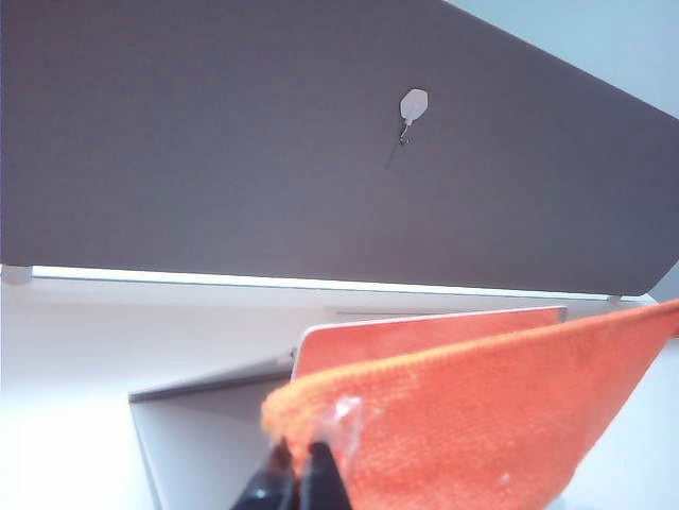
Measured from the camera, the point at column 457, row 145 is 532 millimeters away.
The point at column 140, row 21 and the point at column 352, row 162 differ in depth, and the closer of them is the point at column 140, row 21.
Going straight from the point at column 316, row 457 to the point at column 457, row 145 covers 490 millimeters.
The camera sees the point at column 81, row 481 at a depth of 318 millimeters.
Measured in 3D, the distance from the point at column 352, row 162 to the point at column 140, row 21 is 223 millimeters.
Of the point at column 226, row 436 and the point at column 558, row 265, the lower depth value goes to the point at column 226, row 436.
In camera coordinates, the point at column 316, row 457 has a depth of 86 millimeters.
